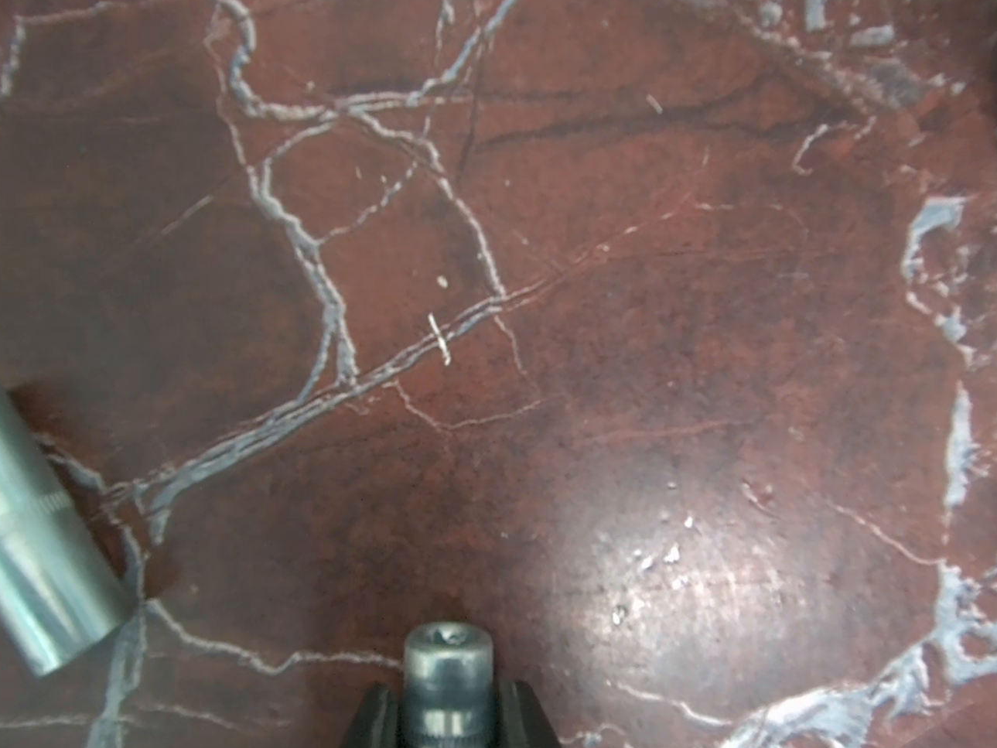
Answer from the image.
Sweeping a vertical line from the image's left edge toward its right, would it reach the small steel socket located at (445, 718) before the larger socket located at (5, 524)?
No.
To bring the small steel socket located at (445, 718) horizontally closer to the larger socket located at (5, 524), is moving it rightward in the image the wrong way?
Yes.
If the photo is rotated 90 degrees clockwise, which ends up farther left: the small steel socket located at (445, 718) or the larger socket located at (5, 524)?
The small steel socket.
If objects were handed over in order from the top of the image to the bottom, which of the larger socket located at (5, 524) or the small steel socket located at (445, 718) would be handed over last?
The small steel socket.
